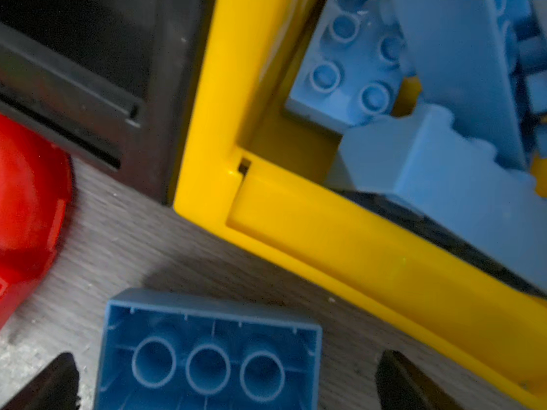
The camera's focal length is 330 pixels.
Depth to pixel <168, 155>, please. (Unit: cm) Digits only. 7.6
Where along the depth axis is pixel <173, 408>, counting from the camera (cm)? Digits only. 9.8
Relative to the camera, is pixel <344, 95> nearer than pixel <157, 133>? no
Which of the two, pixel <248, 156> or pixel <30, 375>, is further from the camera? pixel <30, 375>
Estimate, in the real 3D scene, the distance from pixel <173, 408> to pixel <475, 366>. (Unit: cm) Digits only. 8.2
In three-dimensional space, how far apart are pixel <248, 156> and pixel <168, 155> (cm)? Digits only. 1.9
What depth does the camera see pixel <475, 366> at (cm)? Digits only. 9.5
